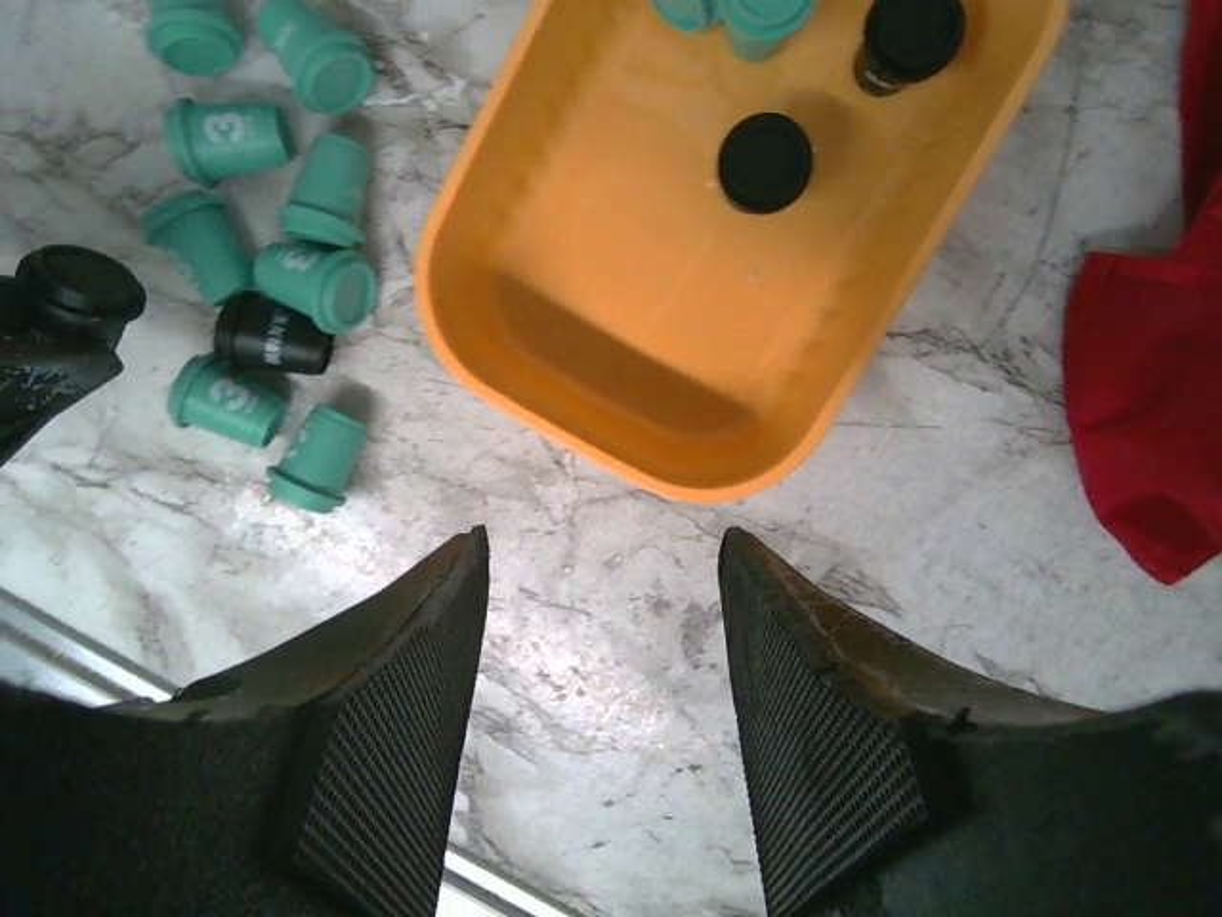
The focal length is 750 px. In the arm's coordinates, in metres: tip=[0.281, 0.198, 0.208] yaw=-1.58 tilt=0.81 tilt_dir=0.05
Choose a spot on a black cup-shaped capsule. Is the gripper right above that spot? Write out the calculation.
Black cup-shaped capsule: at (260, 335)
Spot straight below the gripper: (622, 487)
Gap right in the image ≈ -0.156 m
Gap up in the image ≈ 0.061 m
Image right, in the arm's axes = (cos(yaw), sin(yaw)) = (cos(-1.58), sin(-1.58)) = (-0.009, -1.000)
Image up, in the arm's axes = (-sin(yaw), cos(yaw)) = (1.000, -0.009)
Move = gap right × image right + gap up × image up = -0.156 × (-0.009, -1.000) + 0.061 × (1.000, -0.009) = (0.062, 0.155) m
New position = tip + move = (0.281, 0.198) + (0.062, 0.155) = (0.343, 0.353) m
Distance to move = √(0.062² + 0.155²) = 0.167 m
Lined up (within 0.02 m)? 0.167 ≥ 0.02, so no
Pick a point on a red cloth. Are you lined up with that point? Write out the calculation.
Red cloth: at (1142, 323)
Spot straight below the gripper: (622, 487)
Gap right in the image ≈ 0.209 m
Gap up in the image ≈ 0.063 m
Image right, in the arm's axes = (cos(yaw), sin(yaw)) = (cos(-1.58), sin(-1.58)) = (-0.009, -1.000)
Image up, in the arm's axes = (-sin(yaw), cos(yaw)) = (1.000, -0.009)
Move = gap right × image right + gap up × image up = 0.209 × (-0.009, -1.000) + 0.063 × (1.000, -0.009) = (0.061, -0.210) m
New position = tip + move = (0.281, 0.198) + (0.061, -0.210) = (0.342, -0.012) m
Distance to move = √(0.061² + (-0.210)²) = 0.219 m
Lined up (within 0.02 m)? 0.219 ≥ 0.02, so no
